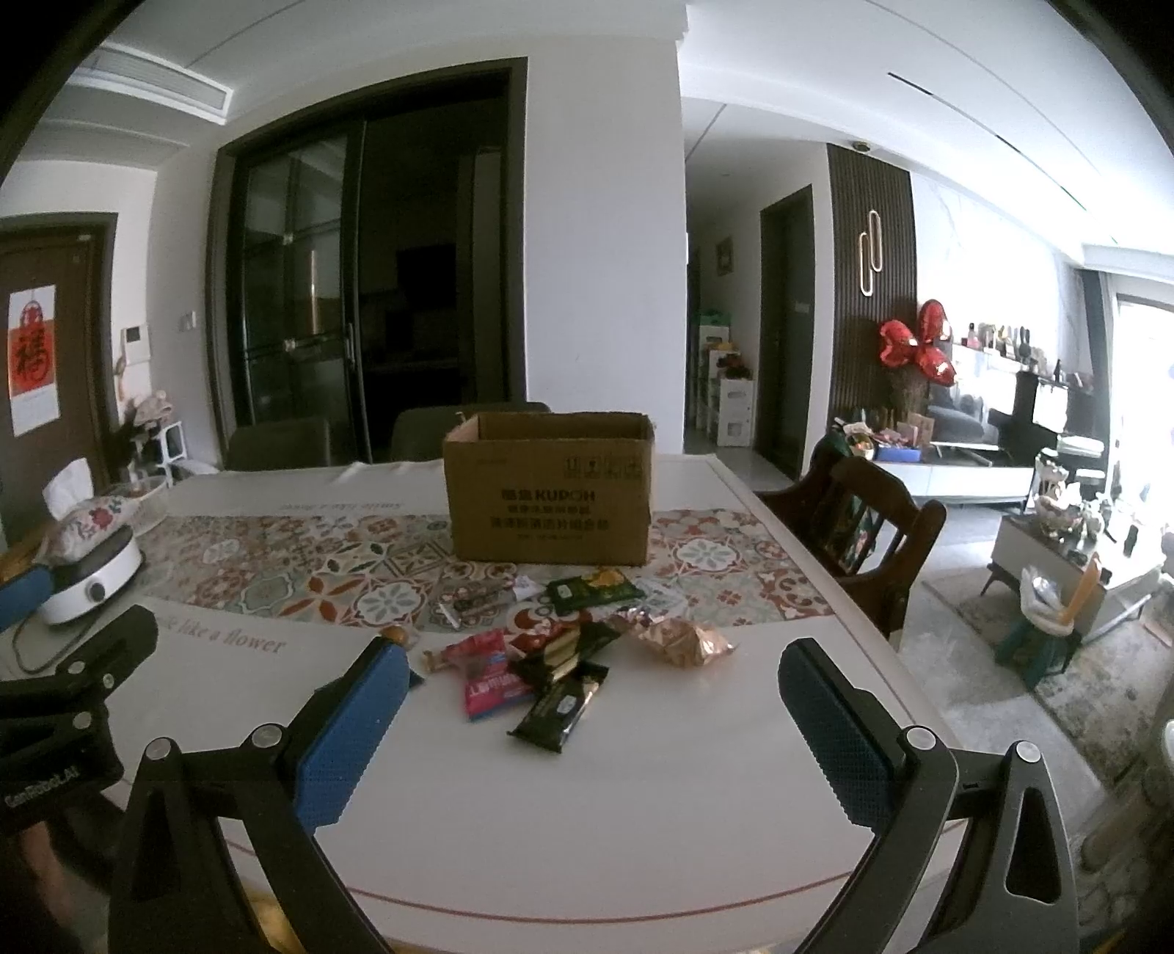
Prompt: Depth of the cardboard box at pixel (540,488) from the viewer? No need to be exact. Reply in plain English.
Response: Relative to the camera, the cardboard box at pixel (540,488) sits at a depth of 48 cm.

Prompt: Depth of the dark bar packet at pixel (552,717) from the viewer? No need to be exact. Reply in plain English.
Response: Relative to the camera, the dark bar packet at pixel (552,717) sits at a depth of 30 cm.

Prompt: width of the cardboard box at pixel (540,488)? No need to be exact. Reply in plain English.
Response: Side to side, the width of the cardboard box at pixel (540,488) is about 22 cm.

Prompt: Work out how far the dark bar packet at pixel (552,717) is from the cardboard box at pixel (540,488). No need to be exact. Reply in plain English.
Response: distance from the dark bar packet at pixel (552,717) to the cardboard box at pixel (540,488) is roughly 25 cm

